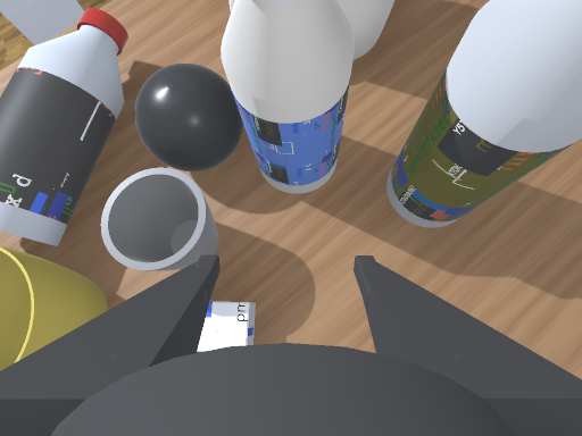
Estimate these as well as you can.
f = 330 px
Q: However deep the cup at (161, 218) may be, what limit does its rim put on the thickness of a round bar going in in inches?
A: 1.9 inches
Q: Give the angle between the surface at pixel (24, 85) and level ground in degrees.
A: 0 degrees
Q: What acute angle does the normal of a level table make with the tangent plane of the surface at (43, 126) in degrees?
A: 52 degrees
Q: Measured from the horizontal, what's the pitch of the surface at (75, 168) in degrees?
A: 86 degrees
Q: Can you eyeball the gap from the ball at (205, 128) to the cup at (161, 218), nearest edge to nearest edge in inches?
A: 0.6 inches
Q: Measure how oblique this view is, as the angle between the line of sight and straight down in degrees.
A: 17 degrees
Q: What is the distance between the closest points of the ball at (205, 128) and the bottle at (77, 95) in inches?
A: 1.1 inches
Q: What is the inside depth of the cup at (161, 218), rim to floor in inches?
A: 2.3 inches
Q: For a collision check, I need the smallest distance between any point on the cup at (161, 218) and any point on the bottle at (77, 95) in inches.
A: 2.0 inches
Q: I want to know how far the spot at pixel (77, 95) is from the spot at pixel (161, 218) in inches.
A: 3.6 inches
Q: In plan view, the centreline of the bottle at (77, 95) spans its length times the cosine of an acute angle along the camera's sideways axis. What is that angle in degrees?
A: 75 degrees
